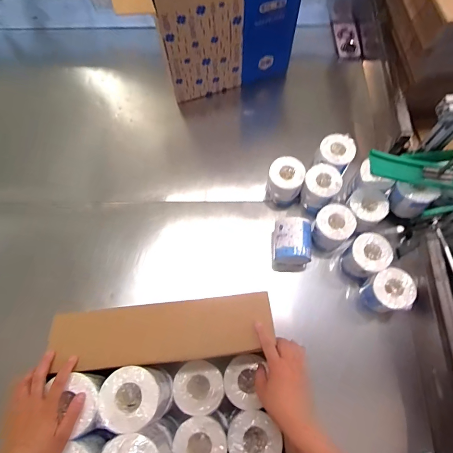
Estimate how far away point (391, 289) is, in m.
0.790
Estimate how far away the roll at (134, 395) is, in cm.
58.6
